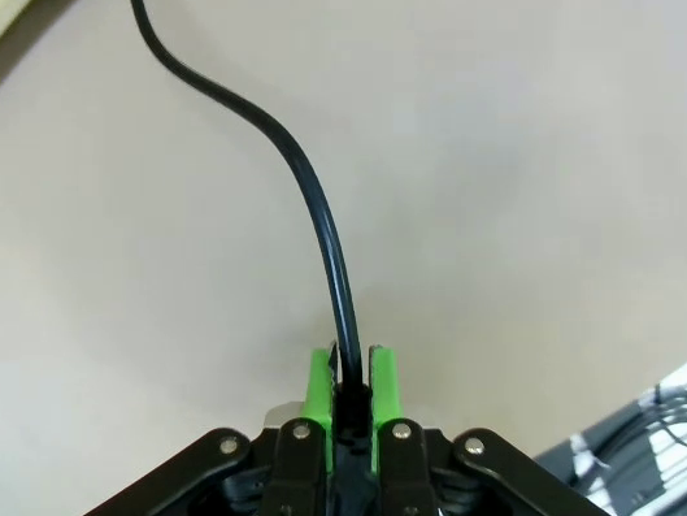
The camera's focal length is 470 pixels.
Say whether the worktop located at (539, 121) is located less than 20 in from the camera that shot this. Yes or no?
yes
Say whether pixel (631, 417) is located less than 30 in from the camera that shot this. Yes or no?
yes
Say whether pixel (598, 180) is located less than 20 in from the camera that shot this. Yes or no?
yes
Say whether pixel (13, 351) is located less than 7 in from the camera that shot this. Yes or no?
no
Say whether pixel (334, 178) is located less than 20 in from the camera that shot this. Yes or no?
yes
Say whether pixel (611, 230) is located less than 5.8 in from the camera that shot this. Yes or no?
no
